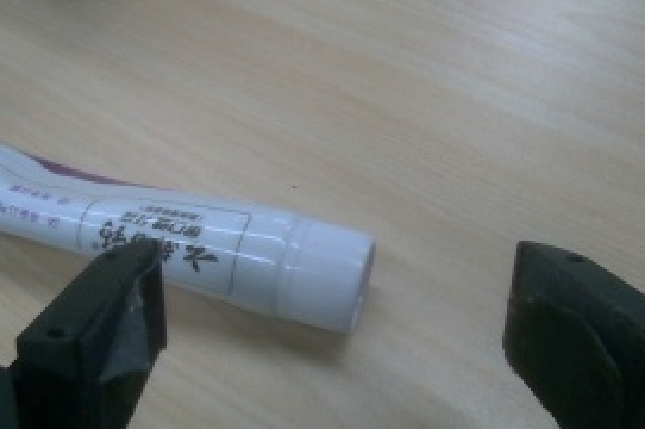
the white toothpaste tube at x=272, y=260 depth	13 cm
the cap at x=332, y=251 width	2 cm
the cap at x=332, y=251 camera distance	13 cm
